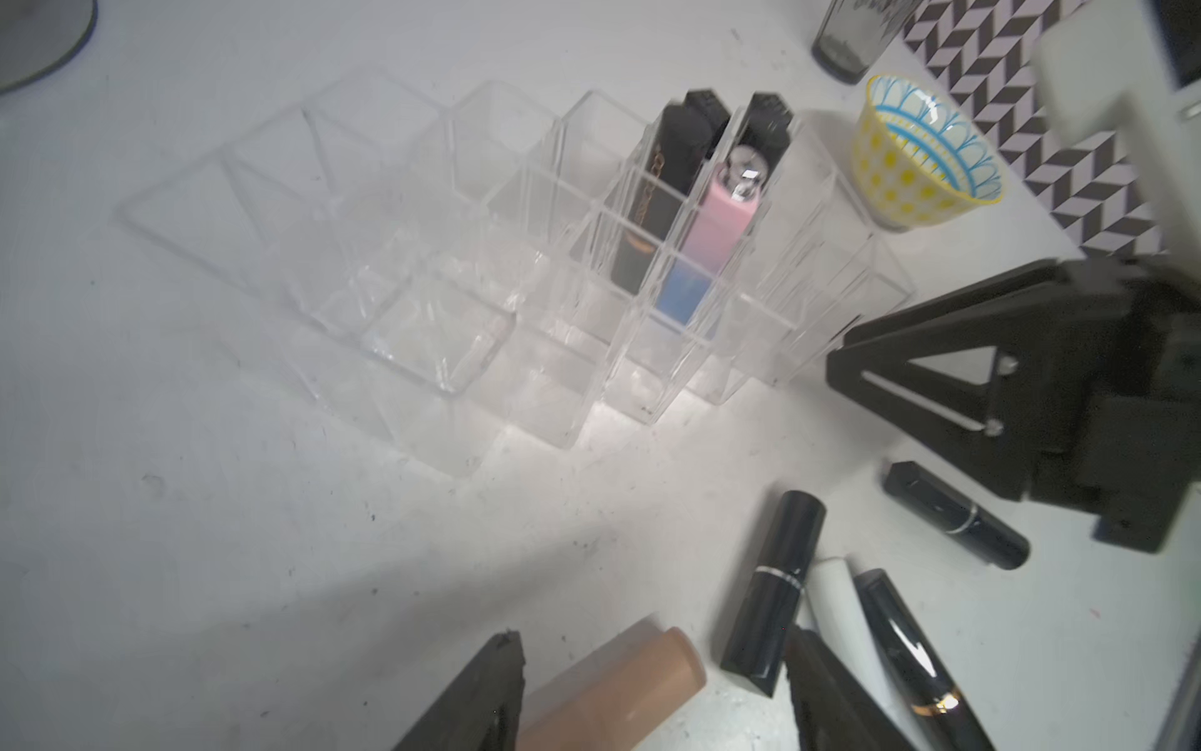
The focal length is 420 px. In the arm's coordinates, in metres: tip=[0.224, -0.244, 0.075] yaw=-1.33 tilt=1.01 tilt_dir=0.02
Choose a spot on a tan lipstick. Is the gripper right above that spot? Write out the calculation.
Tan lipstick: pixel (610, 695)
Going straight down, the gripper lands at: (578, 646)
Offset right in the picture ≈ 0.009 m
Offset up in the picture ≈ -0.014 m
Picture right, in the arm's axes = (cos(yaw), sin(yaw)) = (cos(-1.33), sin(-1.33)) = (0.238, -0.971)
Picture up, in the arm's axes = (-sin(yaw), cos(yaw)) = (0.971, 0.238)
Move = offset right × picture right + offset up × picture up = 0.009 × (0.238, -0.971) + (-0.014) × (0.971, 0.238) = (-0.011, -0.012) m
Target = tip + move = (0.224, -0.244) + (-0.011, -0.012) = (0.213, -0.256) m
Length of the move = √((-0.011)² + (-0.012)²) = 0.016 m
Lined up (within 0.02 m)? 0.016 < 0.02, so yes
